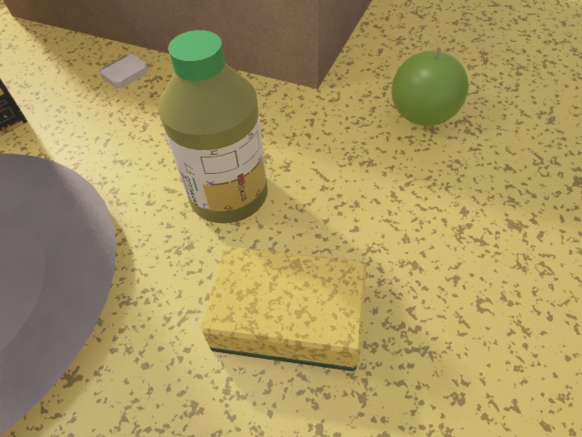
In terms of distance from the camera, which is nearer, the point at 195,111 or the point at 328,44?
the point at 195,111

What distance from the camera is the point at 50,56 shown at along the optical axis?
18.93 inches

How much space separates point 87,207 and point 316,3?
23.8 cm

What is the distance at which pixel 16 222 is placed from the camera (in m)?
0.346

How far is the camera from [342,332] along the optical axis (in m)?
0.255

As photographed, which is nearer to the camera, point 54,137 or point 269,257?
point 269,257

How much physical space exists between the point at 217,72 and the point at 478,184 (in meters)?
0.217

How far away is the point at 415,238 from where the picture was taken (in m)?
0.328

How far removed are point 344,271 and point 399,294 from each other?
5.0 cm

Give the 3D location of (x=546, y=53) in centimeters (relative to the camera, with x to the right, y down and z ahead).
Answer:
(25.2, -16.3, 45.3)

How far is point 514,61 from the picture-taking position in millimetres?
447

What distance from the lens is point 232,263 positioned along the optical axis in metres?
0.284

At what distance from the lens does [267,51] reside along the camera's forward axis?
42.3cm

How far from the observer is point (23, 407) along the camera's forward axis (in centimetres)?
25.4

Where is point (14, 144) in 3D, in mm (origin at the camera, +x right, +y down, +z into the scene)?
(-243, -65, 403)

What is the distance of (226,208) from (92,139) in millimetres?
160

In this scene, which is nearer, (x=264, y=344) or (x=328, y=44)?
(x=264, y=344)
